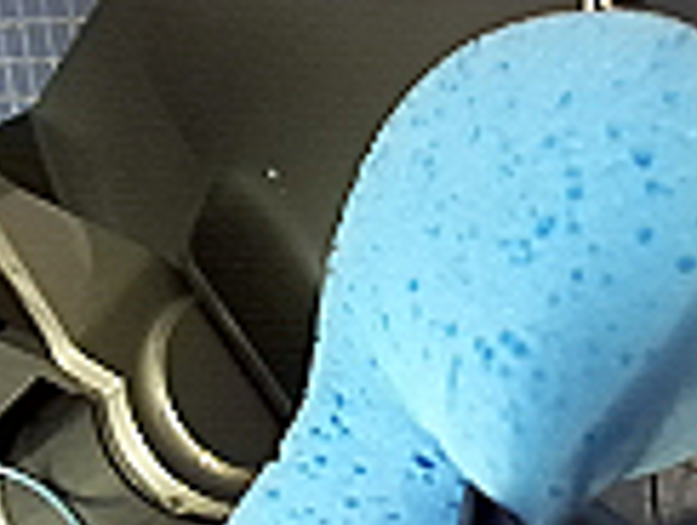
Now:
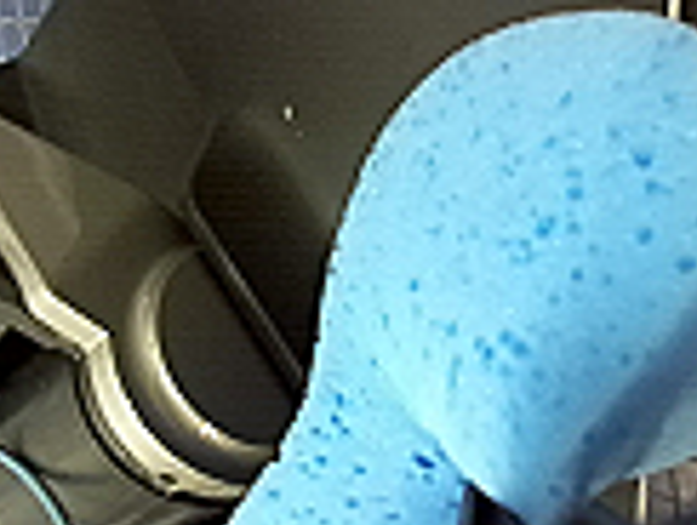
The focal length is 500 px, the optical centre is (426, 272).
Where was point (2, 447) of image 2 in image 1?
[34, 475]
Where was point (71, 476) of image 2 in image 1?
[93, 499]
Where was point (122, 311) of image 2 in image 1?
[133, 357]
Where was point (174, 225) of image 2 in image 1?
[174, 277]
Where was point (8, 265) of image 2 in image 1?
[37, 325]
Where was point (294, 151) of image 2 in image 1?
[279, 207]
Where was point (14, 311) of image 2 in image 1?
[41, 363]
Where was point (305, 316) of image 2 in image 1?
[298, 358]
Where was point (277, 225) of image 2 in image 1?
[265, 274]
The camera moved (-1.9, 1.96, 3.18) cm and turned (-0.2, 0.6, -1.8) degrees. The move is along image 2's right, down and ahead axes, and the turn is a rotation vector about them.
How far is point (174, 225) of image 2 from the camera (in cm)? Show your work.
In image 1: (174, 277)
Lens distortion: small
Without the rotation = (174, 277) rotated by (0.2, -0.6, 1.8) degrees = (167, 267)
Disparity in y = 267 - 225 = 42 px
Pixels from centre = 267 - 272 = -5 px
Depth = (focal length × move down - pixels from centre × move ahead) / disparity = (500 × 1.96 - (-5) × 3.18) / 42 = (980 - (-15.9)) / 42 = 995.9 / 42 = 23.7 cm
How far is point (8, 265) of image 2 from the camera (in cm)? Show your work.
In image 1: (37, 325)
Lens distortion: small
Without the rotation = (37, 325) rotated by (0.2, -0.6, 1.8) degrees = (27, 311)
Disparity in y = 311 - 265 = 46 px
Pixels from centre = 311 - 272 = 39 px
Depth = (focal length × move down - pixels from centre × move ahead) / disparity = (500 × 1.96 - 39 × 3.18) / 46 = (980 - 124.02) / 46 = 855.98 / 46 = 18.6 cm
